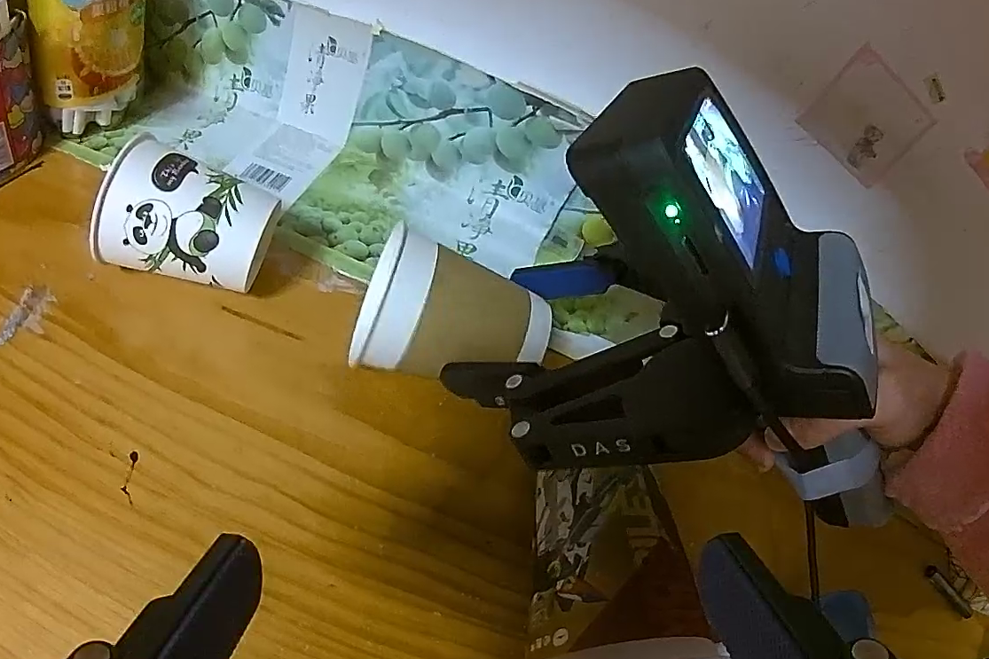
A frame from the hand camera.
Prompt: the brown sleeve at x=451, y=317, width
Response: About 5.6 cm.

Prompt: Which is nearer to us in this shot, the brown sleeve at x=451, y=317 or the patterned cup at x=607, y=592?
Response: The patterned cup.

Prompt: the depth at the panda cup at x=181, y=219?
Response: About 21.6 cm.

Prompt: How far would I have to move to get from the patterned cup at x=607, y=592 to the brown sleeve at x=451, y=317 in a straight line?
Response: About 12.8 cm.

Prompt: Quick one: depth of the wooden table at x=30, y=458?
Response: About 18.6 cm.

